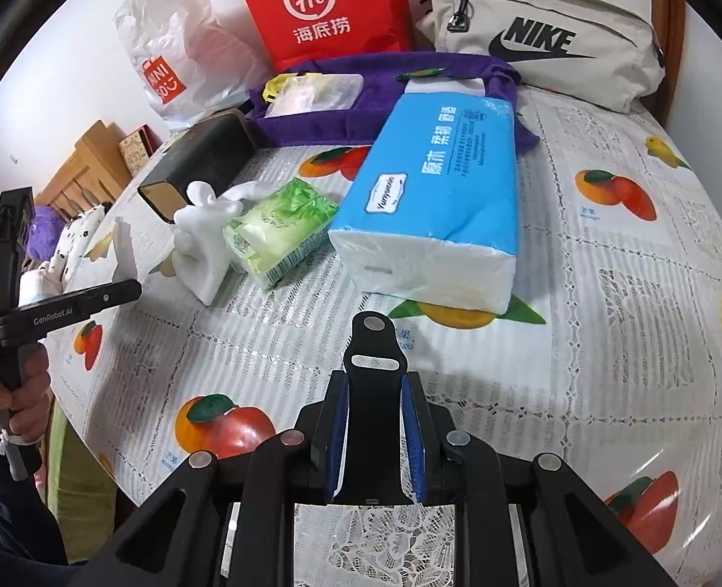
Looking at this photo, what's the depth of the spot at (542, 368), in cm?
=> 13.2 centimetres
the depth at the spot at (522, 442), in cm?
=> 11.6 centimetres
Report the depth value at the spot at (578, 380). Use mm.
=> 122 millimetres
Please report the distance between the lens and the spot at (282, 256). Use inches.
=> 7.3 inches
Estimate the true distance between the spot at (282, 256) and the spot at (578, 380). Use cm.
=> 18.6 centimetres
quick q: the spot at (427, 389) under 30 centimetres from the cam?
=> yes
